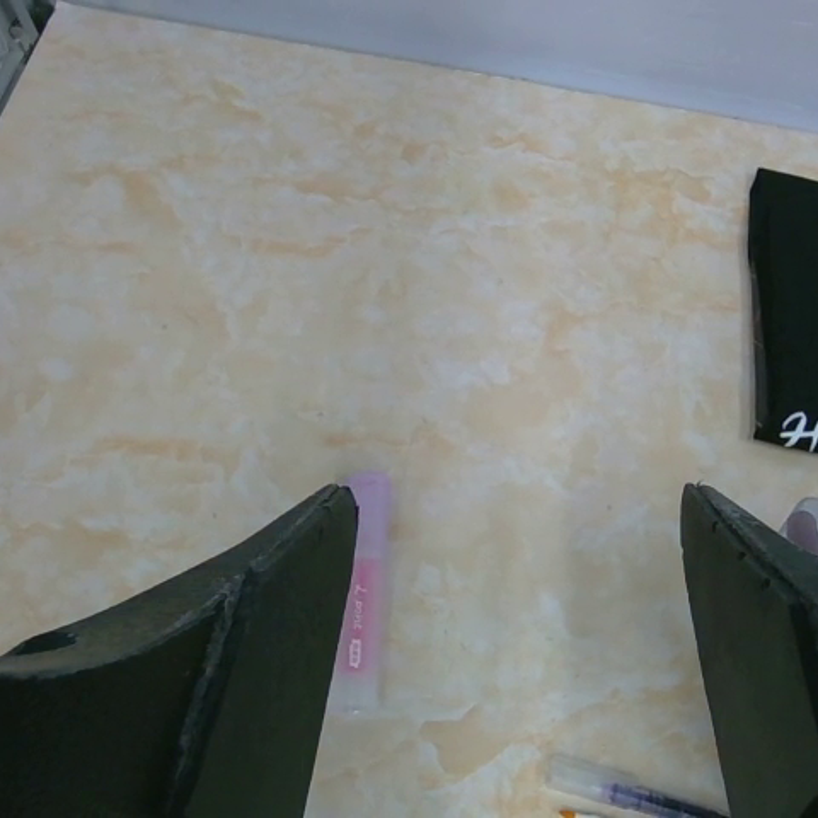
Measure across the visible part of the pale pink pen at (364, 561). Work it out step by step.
Real size ≈ 11.9 cm
Edge pixels: (353, 713), (372, 472)
Size in pixels = √((372 − 353)² + (713 − 472)²) = 242 px
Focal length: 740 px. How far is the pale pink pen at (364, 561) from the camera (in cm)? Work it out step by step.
Distance = focal length × real size / size in pixels = 740 × 11.9 / 242 = 36.4 cm
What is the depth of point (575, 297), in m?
0.476
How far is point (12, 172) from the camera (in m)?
0.449
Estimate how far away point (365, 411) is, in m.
0.417
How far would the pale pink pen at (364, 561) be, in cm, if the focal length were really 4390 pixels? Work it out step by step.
Distance = focal length × real size / size in pixels = 4390 × 11.9 / 242 = 215.9 cm
